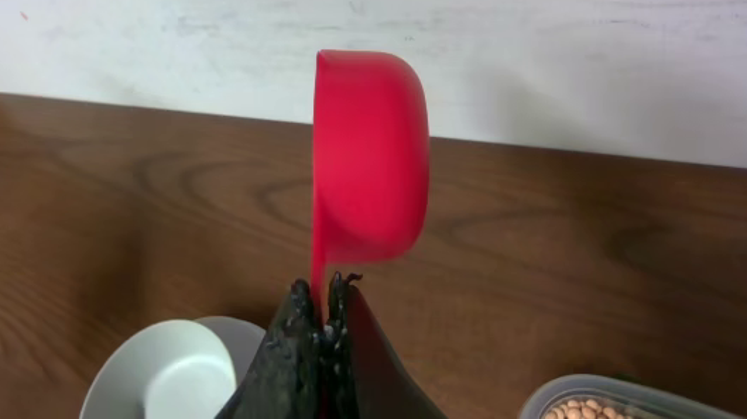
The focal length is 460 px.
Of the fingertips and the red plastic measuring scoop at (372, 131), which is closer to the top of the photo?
the red plastic measuring scoop at (372, 131)

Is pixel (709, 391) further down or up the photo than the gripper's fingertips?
down

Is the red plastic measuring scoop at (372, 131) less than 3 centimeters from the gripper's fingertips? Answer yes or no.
no

